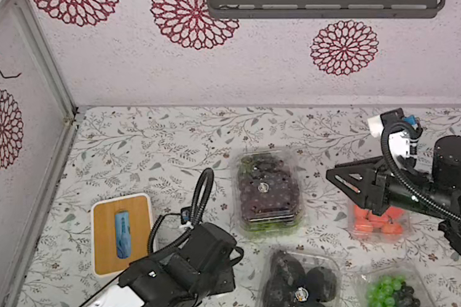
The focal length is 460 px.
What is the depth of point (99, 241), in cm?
91.7
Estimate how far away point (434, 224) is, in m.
1.014
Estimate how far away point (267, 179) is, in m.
0.990
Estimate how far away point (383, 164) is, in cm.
66.0
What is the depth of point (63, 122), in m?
1.270
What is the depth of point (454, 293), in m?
0.914
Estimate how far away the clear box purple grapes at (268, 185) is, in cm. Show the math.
Real size ~ 12.8 cm
Opposite edges: (240, 185), (297, 185)
Size in pixels = 297 - 240 = 57 px
Depth = focal length * real size / size in pixels = 460 * 12.8 / 57 = 103.3 cm
